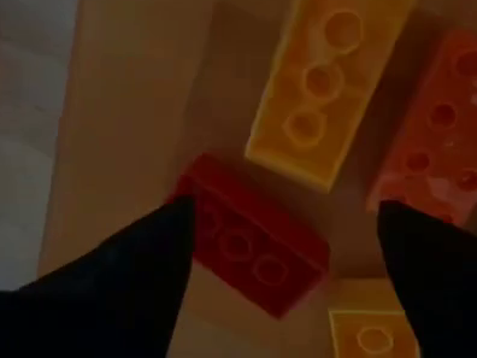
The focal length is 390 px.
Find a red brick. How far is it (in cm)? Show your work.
Location: (251, 244)
Edge pixels: (177, 185), (313, 288)
Size in pixels = √((313 − 177)² + (288 − 185)²) = 171 px
True size ≈ 6.2 cm
Depth = focal length × true size / size in pixels = 390 × 6.2 / 171 = 14.1 cm
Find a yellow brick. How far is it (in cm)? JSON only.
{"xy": [329, 75], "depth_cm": 12.2}
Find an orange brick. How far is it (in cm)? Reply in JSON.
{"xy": [461, 129], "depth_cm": 11.8}
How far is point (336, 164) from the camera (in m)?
0.127
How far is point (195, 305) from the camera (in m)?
0.194
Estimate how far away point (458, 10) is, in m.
0.128
